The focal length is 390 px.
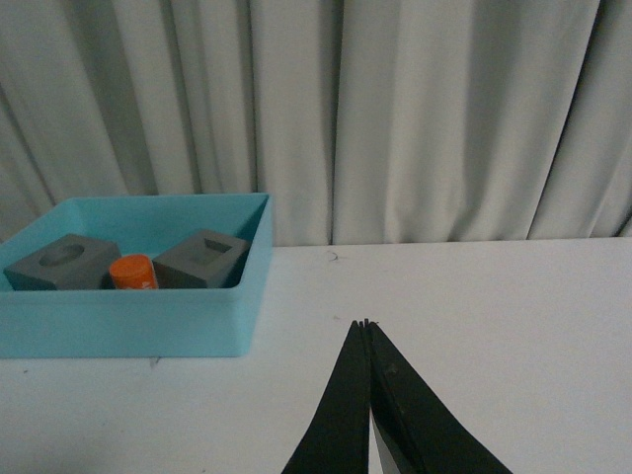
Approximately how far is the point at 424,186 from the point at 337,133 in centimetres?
15.7

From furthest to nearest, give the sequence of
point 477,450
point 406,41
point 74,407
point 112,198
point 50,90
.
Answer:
point 112,198, point 50,90, point 406,41, point 74,407, point 477,450

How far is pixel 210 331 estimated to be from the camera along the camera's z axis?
1.355 ft

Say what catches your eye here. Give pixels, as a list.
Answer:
- box (129,320)

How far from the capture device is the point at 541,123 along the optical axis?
0.52 m

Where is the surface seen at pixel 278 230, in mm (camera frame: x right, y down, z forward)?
(-60, -18, 628)

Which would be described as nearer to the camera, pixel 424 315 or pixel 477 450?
pixel 477 450

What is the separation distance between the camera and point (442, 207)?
61.0 centimetres

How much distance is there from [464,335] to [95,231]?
556 millimetres

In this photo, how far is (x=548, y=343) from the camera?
44.9cm

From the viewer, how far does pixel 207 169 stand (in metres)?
0.57

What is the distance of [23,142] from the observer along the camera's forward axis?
1.825 ft

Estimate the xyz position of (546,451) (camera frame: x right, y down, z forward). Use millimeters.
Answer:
(201, 184, 340)

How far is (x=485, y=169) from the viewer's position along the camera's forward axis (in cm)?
56.9

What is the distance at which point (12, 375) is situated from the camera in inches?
16.93

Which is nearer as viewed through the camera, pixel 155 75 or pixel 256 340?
pixel 256 340

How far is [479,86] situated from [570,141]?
6.00 inches

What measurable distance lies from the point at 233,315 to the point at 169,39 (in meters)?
0.35
